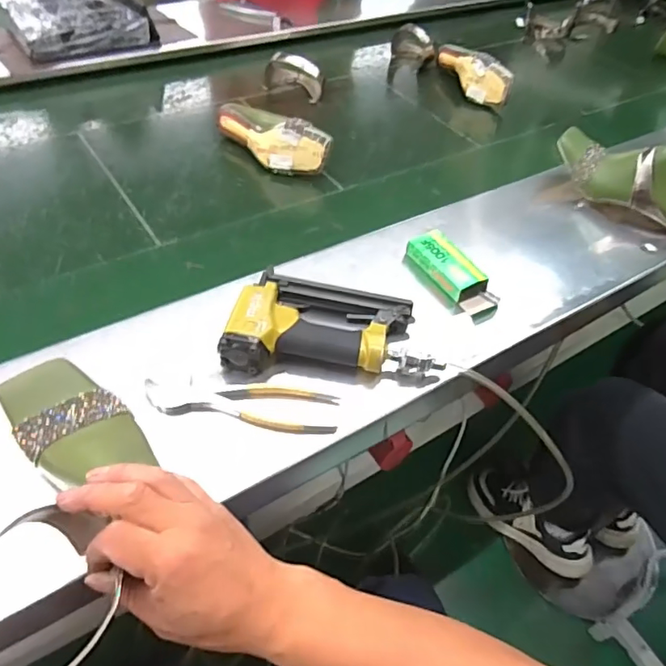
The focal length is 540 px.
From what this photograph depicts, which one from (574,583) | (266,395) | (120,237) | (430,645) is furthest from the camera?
(574,583)

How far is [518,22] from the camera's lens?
1507 mm

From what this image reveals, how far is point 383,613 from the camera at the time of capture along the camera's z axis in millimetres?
358

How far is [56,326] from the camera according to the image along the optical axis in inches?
26.44

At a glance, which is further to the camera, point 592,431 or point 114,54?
point 114,54

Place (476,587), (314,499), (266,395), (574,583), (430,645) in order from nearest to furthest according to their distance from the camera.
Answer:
(430,645)
(266,395)
(314,499)
(574,583)
(476,587)

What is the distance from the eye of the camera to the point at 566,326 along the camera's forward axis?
689 millimetres

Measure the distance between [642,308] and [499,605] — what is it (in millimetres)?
984

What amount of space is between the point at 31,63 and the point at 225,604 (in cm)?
108.7

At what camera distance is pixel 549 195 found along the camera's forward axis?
88.1 centimetres

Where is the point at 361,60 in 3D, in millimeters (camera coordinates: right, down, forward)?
(69, -654, 1297)

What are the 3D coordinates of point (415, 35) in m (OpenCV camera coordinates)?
(0.184, -0.667, 1.214)

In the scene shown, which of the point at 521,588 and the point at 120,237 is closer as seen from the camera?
the point at 120,237

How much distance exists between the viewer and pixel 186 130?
98.9cm

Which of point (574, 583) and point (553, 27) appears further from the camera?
point (553, 27)

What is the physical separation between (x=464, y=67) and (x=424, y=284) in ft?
2.26

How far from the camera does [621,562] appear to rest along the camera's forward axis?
4.089ft

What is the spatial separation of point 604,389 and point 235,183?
67.3cm

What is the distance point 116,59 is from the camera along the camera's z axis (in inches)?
42.98

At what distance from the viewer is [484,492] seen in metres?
1.24

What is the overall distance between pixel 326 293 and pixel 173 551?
36.1 cm

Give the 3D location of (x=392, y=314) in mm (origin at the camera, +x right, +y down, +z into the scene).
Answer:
(68, -21, 617)

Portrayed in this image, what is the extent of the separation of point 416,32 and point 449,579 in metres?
1.26
